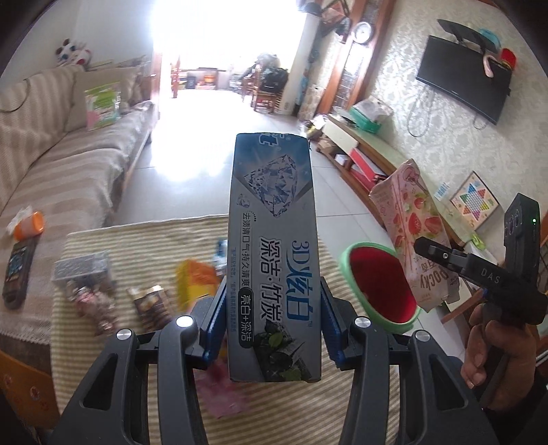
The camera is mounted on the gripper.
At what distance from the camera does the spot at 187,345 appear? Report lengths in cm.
I'd say 6.4cm.
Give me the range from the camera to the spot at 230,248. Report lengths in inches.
Looks like 3.9in.
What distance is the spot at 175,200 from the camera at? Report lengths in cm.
It's 105.3cm away.
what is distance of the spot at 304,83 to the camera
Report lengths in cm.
Roughly 245.5cm from the viewpoint.
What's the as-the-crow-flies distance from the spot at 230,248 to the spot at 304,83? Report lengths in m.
approx 3.203m
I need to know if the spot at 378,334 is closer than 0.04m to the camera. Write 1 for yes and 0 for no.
0
